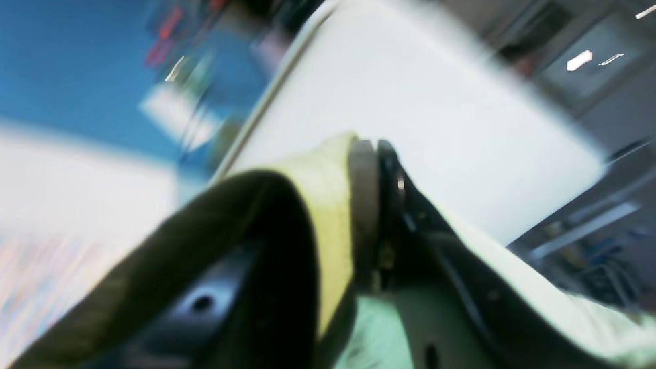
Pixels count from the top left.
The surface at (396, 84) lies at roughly 42 centimeters from the camera.
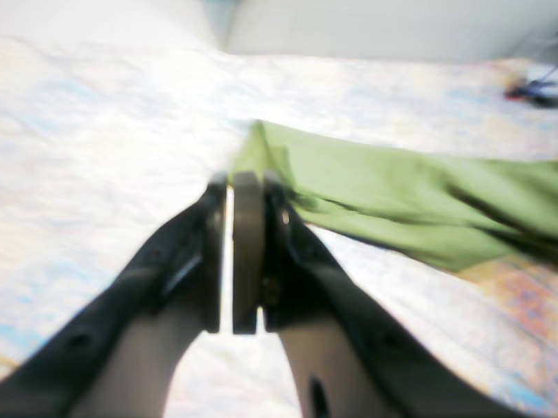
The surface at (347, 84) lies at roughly 70 centimeters from the camera.
